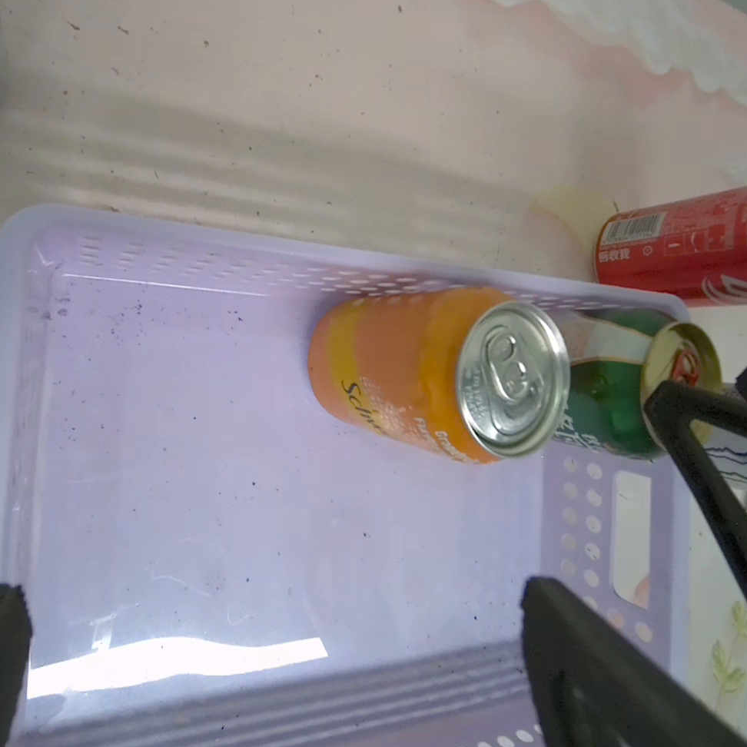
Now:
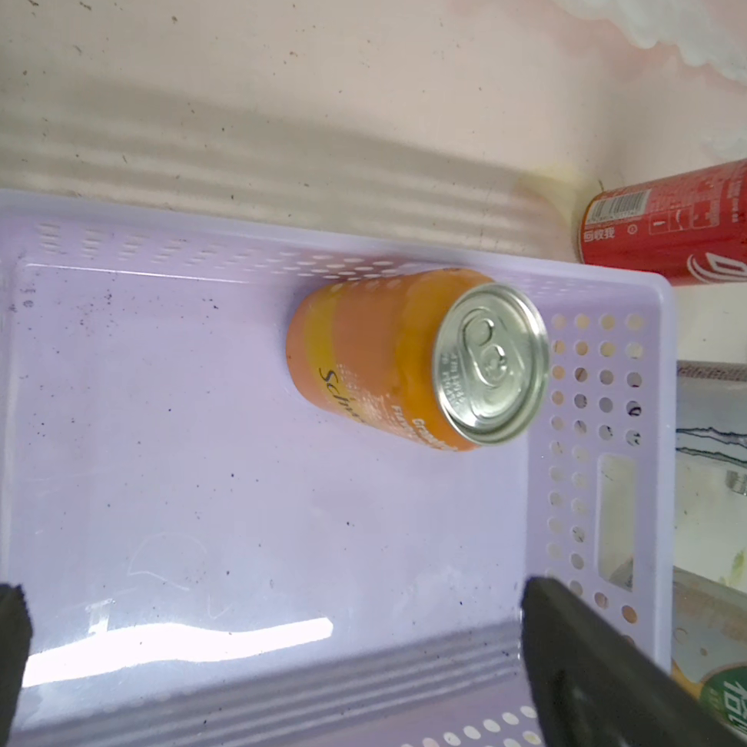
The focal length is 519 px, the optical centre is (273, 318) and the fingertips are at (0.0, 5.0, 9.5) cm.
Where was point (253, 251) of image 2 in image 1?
[281, 266]
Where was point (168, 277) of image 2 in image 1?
[196, 290]
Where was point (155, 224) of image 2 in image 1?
[190, 239]
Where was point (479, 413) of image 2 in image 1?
[501, 426]
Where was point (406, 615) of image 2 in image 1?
[420, 629]
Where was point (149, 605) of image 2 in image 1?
[171, 609]
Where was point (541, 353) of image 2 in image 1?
[560, 370]
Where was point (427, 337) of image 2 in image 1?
[451, 352]
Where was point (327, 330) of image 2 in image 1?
[350, 343]
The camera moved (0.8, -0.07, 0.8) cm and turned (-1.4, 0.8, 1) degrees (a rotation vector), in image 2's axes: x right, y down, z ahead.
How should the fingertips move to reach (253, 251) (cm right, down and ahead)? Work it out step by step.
In image 1: (281, 266)
Lens distortion: small
With the camera's turn undone = (281, 266) rotated by (1.4, -0.8, -1) degrees = (273, 253)
Disparity in x = 273 - 253 = 20 px
Pixels from centre = 273 - 273 = 0 px
Depth = (focal length * move right - pixels from centre * move ahead) / disparity = (519 * 0.8 - 0 * 0.8) / 20 = (415.2 - 0) / 20 = 415.2 / 20 = 20.8 cm
Right of the camera ~ -0.8 cm
Down from the camera ~ -2.5 cm
Offset = (right, down, depth) - fingertips = (-0.8, -2.5, 20.8) - (0.0, 5.0, 9.5) = (-0.8, -7.5, 11.3) cm
Between the fingers? no
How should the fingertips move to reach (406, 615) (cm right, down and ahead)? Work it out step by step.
In image 1: (420, 629)
Lens distortion: small
With the camera's turn undone = (420, 629) rotated by (1.4, -0.8, -1) degrees = (415, 608)
Disparity in x = 415 - 406 = 9 px, too small to triangulate
Depth by eye ~ 30.5 cm
Right of the camera ~ 7.8 cm
Down from the camera ~ 16.4 cm
Offset = (right, down, depth) - fingertips = (7.8, 16.4, 30.5) - (0.0, 5.0, 9.5) = (7.8, 11.4, 21.0) cm
Between the fingers? no
